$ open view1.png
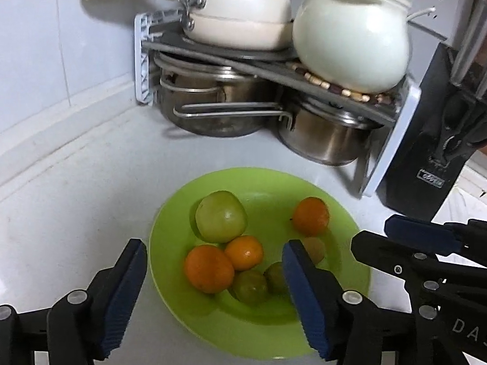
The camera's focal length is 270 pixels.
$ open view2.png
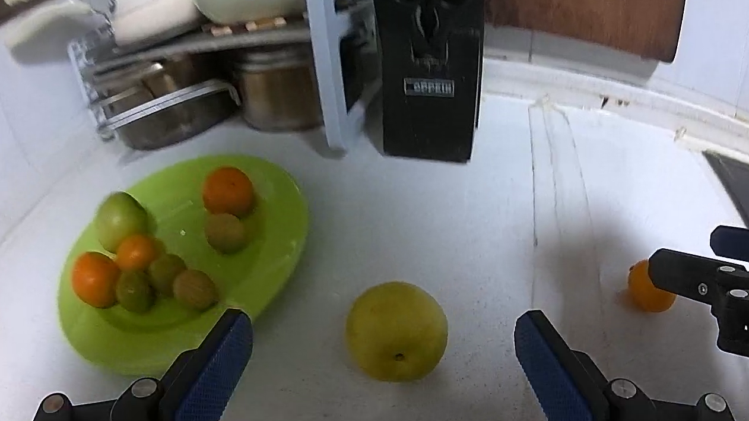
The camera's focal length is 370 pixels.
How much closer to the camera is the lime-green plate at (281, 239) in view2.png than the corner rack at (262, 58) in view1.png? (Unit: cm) 8.5 cm.
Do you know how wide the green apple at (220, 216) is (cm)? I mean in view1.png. About 5.0 cm.
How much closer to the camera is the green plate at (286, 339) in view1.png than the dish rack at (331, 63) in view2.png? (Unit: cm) 8.6 cm.
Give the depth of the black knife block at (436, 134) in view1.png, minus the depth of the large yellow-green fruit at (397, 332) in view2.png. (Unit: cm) 9.3 cm.
